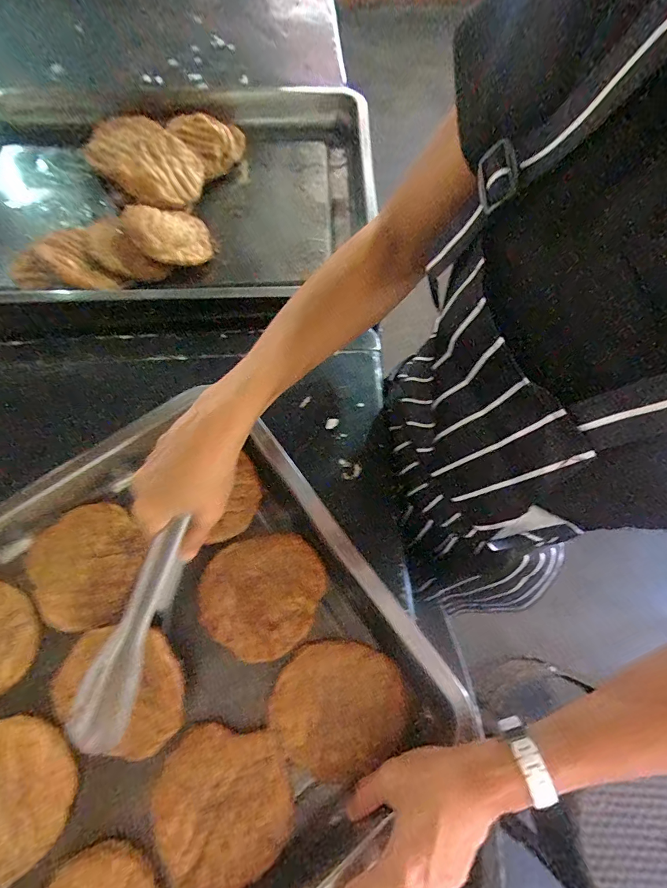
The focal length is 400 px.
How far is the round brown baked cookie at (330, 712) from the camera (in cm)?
33.3
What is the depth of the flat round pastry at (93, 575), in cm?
35.7
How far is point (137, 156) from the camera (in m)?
0.517
